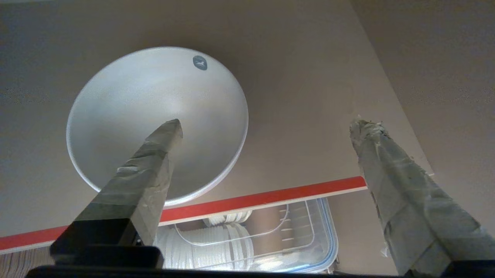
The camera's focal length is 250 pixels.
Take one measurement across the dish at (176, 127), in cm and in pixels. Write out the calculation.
Actual span: about 12.1 cm
Edge pixels: (72, 104), (244, 142)
Span in the image = sqrt((244 - 72)^2 + (142 - 104)^2) = 176 px
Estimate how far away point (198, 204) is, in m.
0.203
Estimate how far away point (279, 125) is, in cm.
24.0
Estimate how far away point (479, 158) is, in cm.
17.3
